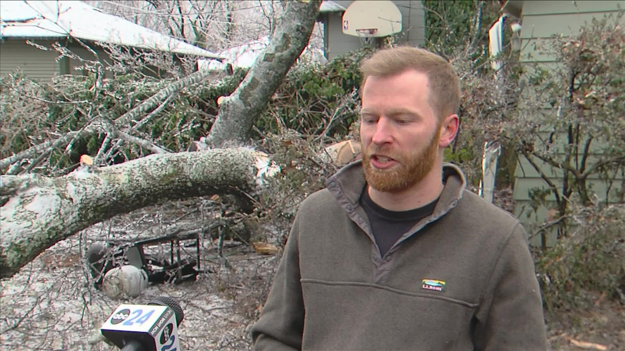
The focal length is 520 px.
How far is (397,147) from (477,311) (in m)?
0.51

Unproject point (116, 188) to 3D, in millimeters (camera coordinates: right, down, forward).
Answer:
(-1378, 90, 3662)

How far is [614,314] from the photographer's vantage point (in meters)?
4.11

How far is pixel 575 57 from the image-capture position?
3.92 m

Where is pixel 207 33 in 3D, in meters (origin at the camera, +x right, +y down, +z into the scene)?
(-2.67, -3.61, 13.28)

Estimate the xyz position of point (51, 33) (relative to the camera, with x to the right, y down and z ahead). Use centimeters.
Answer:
(-595, -323, 1188)

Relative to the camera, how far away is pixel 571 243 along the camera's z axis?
3697 millimetres

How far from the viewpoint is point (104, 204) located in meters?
3.62

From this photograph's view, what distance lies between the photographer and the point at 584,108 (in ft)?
12.9

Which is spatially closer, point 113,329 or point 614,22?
point 113,329

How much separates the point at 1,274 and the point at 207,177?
1608 mm

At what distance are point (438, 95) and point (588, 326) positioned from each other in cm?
326

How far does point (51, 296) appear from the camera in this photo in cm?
458

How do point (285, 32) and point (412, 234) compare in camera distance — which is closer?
point (412, 234)

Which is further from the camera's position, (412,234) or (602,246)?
(602,246)

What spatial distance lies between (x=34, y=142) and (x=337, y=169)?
12.3 feet

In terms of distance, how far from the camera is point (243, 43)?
37.9 ft

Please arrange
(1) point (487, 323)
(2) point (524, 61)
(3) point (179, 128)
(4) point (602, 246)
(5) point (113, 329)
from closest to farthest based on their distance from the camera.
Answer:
(5) point (113, 329) → (1) point (487, 323) → (4) point (602, 246) → (2) point (524, 61) → (3) point (179, 128)

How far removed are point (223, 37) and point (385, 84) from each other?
42.4 ft

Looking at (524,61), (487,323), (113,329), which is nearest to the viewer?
(113,329)

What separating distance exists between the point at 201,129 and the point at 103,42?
1989mm

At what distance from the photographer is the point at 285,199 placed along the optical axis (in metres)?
3.76

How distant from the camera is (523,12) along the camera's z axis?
5.46 metres
